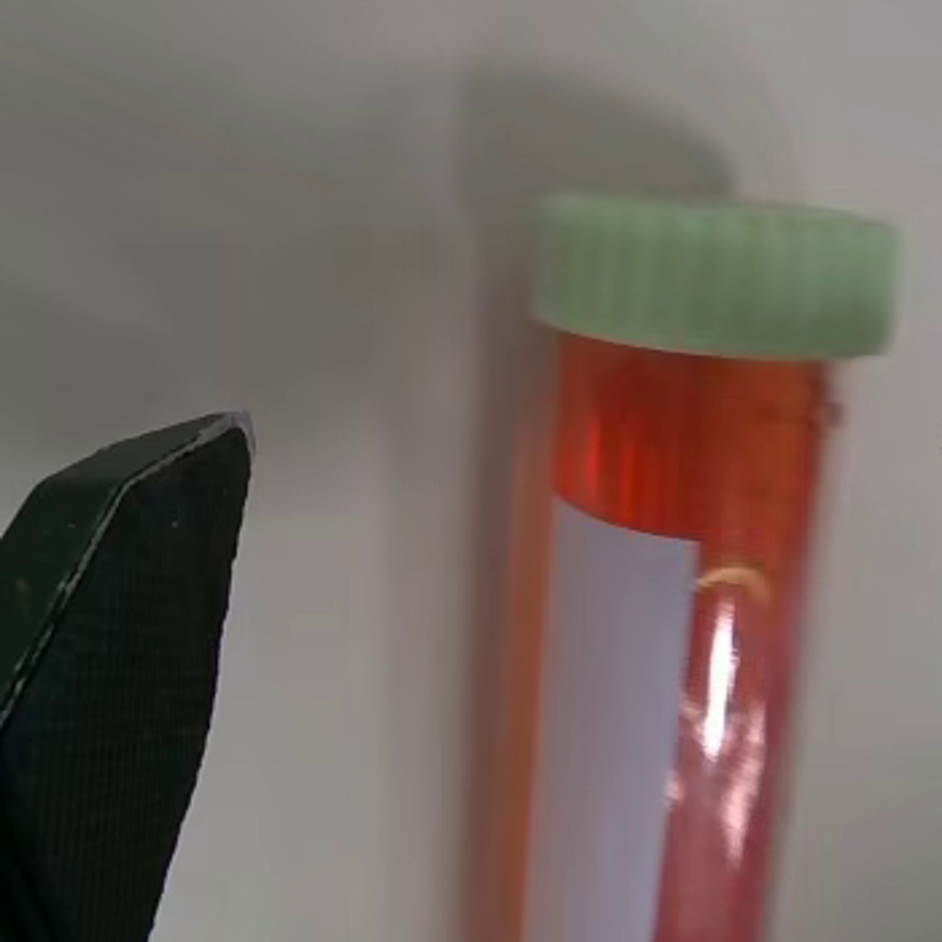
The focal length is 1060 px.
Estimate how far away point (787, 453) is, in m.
0.102
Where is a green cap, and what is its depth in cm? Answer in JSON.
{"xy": [741, 281], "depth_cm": 9.5}
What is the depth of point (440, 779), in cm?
12.1
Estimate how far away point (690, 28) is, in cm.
11.2
